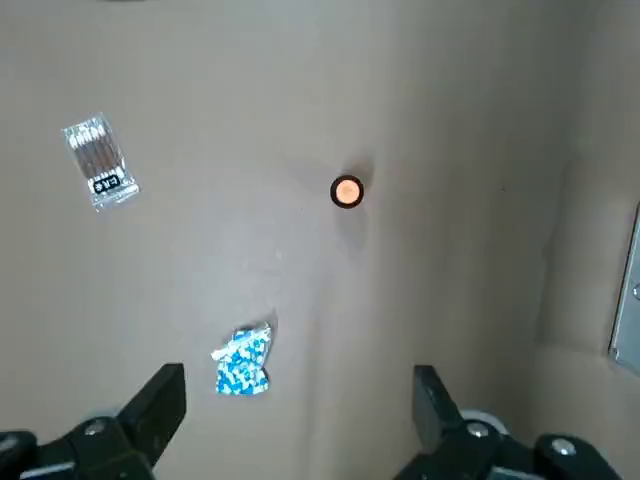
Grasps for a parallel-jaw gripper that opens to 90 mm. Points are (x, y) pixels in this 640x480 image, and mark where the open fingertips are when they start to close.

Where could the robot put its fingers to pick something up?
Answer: [[339, 169], [353, 215]]

